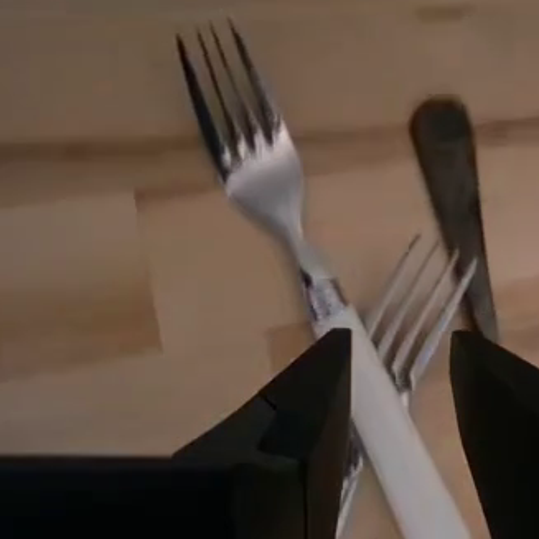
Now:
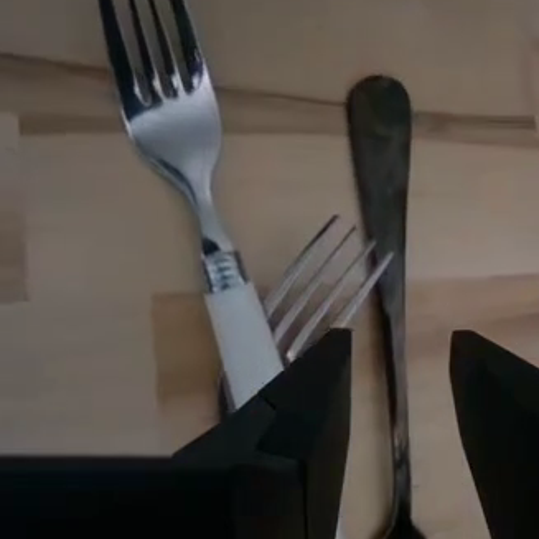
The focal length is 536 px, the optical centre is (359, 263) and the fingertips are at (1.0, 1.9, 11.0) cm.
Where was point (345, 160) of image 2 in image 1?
[418, 181]
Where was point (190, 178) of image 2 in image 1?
[283, 222]
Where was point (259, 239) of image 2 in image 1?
[355, 264]
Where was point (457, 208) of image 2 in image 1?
[531, 207]
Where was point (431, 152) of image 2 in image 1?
[498, 159]
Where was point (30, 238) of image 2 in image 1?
[156, 295]
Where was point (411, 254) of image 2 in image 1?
[492, 258]
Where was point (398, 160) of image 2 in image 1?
[466, 172]
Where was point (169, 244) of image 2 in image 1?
[272, 283]
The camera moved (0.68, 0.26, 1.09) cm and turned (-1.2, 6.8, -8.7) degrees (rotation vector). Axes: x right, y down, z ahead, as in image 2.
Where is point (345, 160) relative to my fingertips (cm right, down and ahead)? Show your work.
Same point in image 1: (418, 181)
Lens distortion: small
Without the rotation = (418, 181) rotated by (1.2, -6.8, 8.7) degrees = (367, 175)
Shift in x = 367 - 345 = 22 px
Pixels from centre = 367 - 359 = 8 px
Depth = (focal length * move right - pixels from centre * move ahead) / shift = (536 * 0.68 - 8 * 1.09) / 22 = (364.48 - 8.72) / 22 = 355.76 / 22 = 16.2 cm
Right of the camera = (x - centre x) * depth / focal length = (345 - 359) * 16.2 / 536 = -0.4 cm
Down from the camera = (y - centre y) * depth / focal length = (160 - 263) * 16.2 / 536 = -3.1 cm
Offset = (right, down, depth) - fingertips = (-0.4, -3.1, 16.2) - (1.0, 1.9, 11.0) = (-1.4, -5.0, 5.2) cm
Between the fingers? no
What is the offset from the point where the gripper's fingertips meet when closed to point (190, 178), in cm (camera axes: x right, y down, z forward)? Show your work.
Same point in image 1: (283, 222)
Lens distortion: small
Without the rotation = (283, 222) rotated by (1.2, -6.8, 8.7) degrees = (225, 193)
Shift in x = 225 - 190 = 35 px
Pixels from centre = 225 - 359 = -134 px
Depth = (focal length * move right - pixels from centre * move ahead) / shift = (536 * 0.68 - (-134) * 1.09) / 35 = (364.48 - (-146.06)) / 35 = 510.54 / 35 = 14.6 cm
Right of the camera = (x - centre x) * depth / focal length = (190 - 359) * 14.6 / 536 = -4.6 cm
Down from the camera = (y - centre y) * depth / focal length = (178 - 263) * 14.6 / 536 = -2.3 cm
Offset = (right, down, depth) - fingertips = (-4.6, -2.3, 14.6) - (1.0, 1.9, 11.0) = (-5.6, -4.2, 3.6) cm
Between the fingers? no
